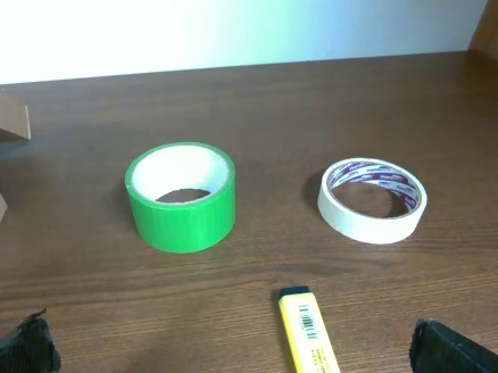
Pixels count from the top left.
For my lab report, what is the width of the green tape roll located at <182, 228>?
~8.2 cm
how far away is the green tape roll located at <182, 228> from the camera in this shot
~28.5 cm
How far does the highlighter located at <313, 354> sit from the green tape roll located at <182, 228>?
~12.9 cm
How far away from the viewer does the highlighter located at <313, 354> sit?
~22.6 cm
